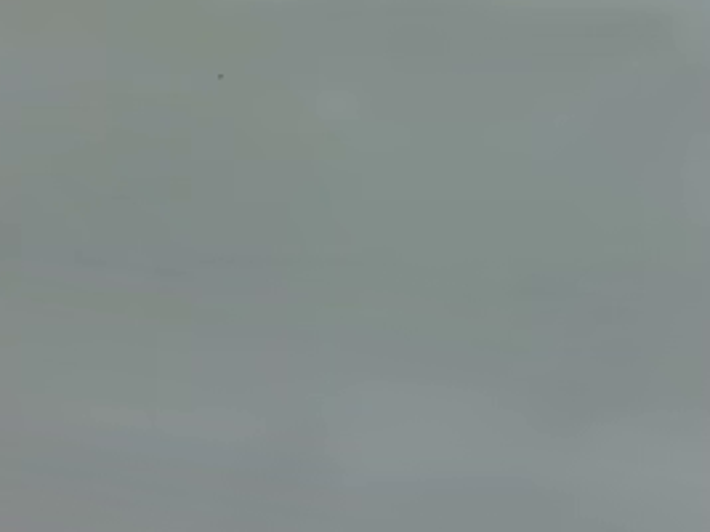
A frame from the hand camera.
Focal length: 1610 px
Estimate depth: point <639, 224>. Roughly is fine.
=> approx. 0.51 m
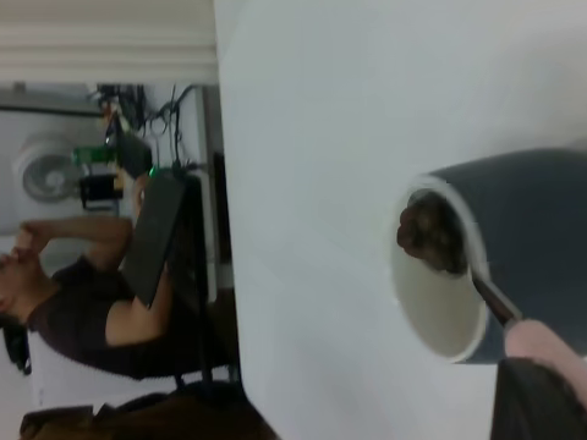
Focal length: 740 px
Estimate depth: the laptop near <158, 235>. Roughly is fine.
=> approx. 1.46 m
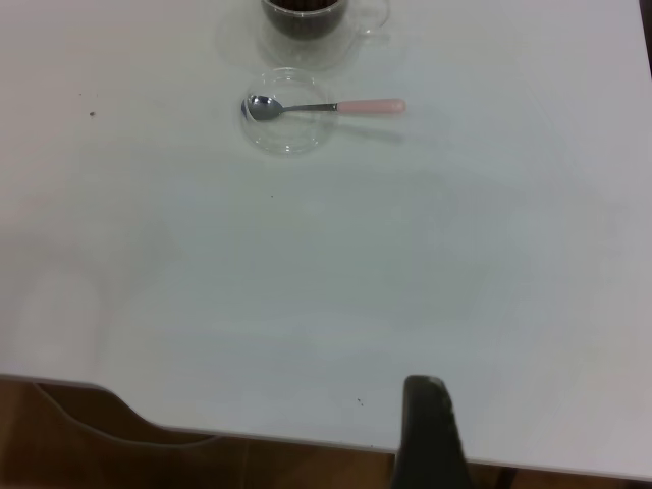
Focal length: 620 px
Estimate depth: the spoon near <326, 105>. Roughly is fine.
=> approx. 0.57 m
